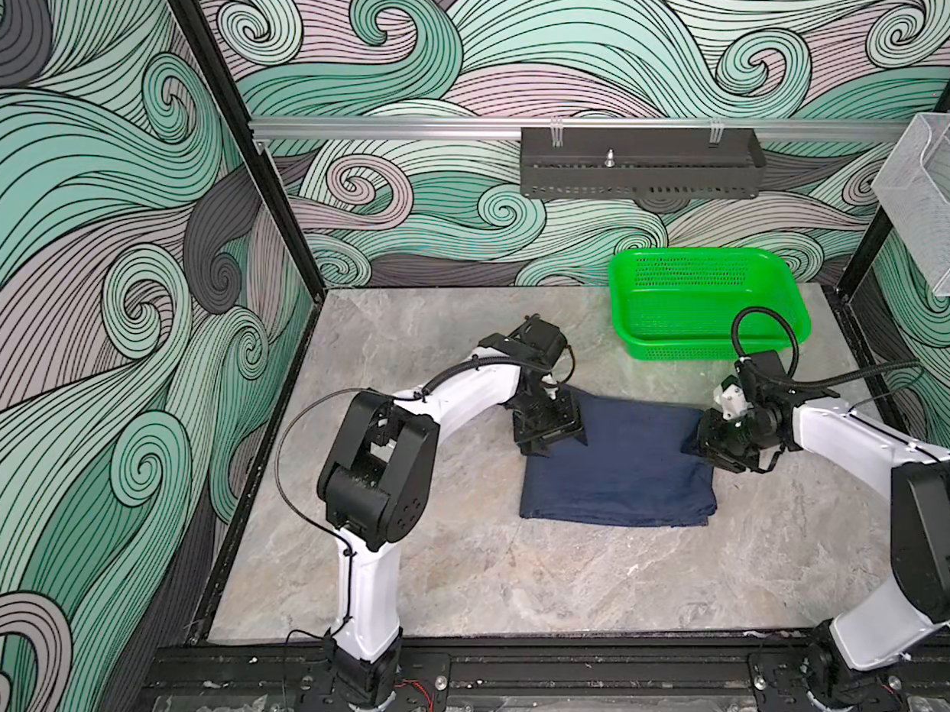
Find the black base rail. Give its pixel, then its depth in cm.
(597, 678), 76.2 cm
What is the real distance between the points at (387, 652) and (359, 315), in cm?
73.5
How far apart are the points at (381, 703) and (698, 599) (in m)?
0.457
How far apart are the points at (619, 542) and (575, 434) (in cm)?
19.8
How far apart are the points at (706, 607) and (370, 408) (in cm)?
59.2
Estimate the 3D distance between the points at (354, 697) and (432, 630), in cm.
14.1
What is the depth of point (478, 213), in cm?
115.3
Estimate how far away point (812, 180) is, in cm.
109.6
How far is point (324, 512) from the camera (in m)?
0.908
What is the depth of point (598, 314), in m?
1.200
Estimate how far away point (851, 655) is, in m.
0.627
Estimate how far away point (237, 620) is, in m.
0.801
